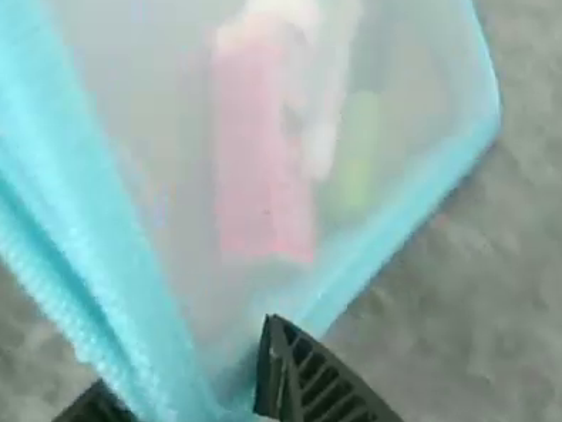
Along the camera's viewing axis, the spot at pixel 400,300 is twenty-three centimetres out.
The depth of the spot at pixel 416,372 is twenty-three centimetres.
The camera sees the spot at pixel 517,394 at a depth of twenty-four centimetres.
Between the spot at pixel 118,362 and the spot at pixel 548,160, the one more in the foreground is the spot at pixel 118,362.
